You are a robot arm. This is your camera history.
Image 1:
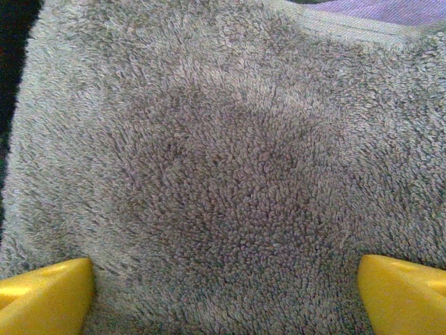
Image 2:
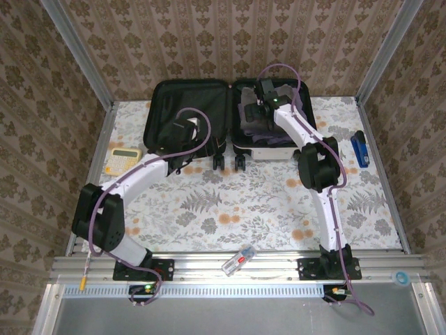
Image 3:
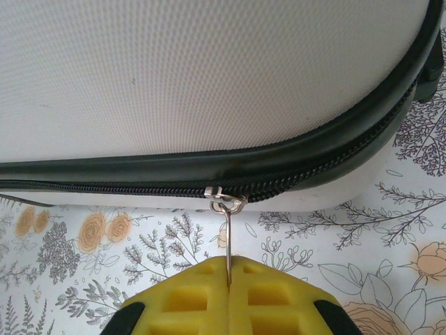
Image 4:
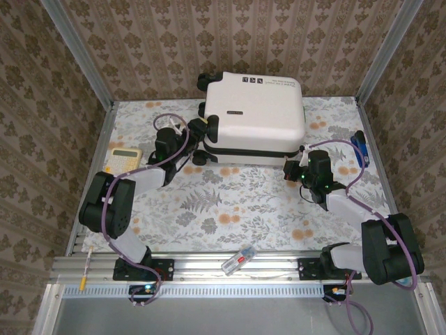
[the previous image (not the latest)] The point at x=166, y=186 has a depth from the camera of 9.9 centimetres.
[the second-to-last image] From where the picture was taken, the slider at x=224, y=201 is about 9.0 centimetres away.
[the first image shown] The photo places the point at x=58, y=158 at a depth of 10.0 centimetres.
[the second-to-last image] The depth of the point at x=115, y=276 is 24.7 centimetres.
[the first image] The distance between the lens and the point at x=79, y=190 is 9.6 centimetres.
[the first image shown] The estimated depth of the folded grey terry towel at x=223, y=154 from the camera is 9.9 centimetres.
